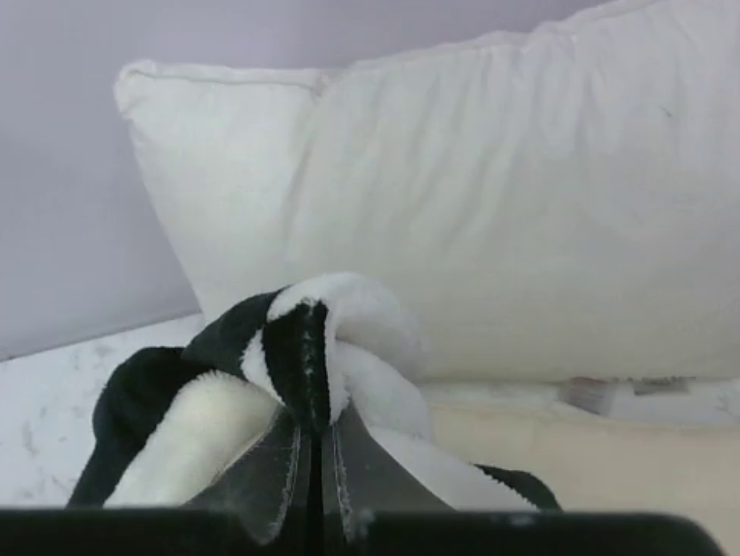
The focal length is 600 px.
Q1. how far away is the surface at x=331, y=78 from the camera in this shot
Measure in cm. Round it.
A1. 56

Q2. between the surface at x=330, y=466 and the surface at x=609, y=470 which is further from camera
A2. surface at x=609, y=470

Q3. Seen from the camera, which is farther off, the surface at x=17, y=293 or the surface at x=158, y=495?
A3. surface at x=17, y=293

